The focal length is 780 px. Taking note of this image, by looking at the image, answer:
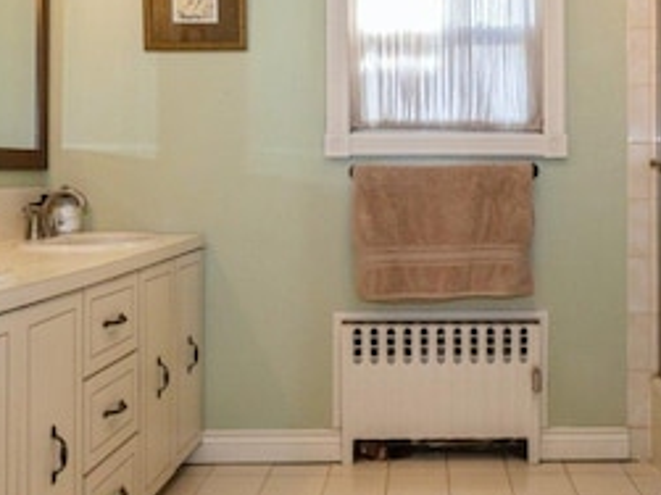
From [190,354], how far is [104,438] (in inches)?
27.1

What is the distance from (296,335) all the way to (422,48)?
1082 millimetres

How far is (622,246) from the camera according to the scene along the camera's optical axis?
2610mm

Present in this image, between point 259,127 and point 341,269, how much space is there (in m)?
0.57

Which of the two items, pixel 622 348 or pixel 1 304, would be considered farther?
pixel 622 348

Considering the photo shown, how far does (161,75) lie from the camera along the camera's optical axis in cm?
278

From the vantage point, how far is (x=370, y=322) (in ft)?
8.91

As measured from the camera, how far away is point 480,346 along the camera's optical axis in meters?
2.64

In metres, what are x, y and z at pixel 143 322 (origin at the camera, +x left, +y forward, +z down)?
(0.49, 2.25, 0.20)

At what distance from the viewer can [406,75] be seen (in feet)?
8.68

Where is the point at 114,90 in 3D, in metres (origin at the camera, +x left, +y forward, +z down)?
(0.72, 2.80, -0.55)

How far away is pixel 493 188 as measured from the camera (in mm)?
2543

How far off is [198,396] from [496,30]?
161 centimetres

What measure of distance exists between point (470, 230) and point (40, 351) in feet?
4.53

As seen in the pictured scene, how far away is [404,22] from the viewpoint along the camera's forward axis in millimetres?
2632

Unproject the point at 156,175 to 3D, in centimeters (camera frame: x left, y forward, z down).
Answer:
(58, 281, -26)

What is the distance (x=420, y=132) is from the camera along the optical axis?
2.64 metres

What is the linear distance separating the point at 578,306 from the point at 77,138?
1821mm

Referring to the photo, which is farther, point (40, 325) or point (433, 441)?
point (433, 441)

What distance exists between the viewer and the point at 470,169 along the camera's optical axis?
8.37 feet
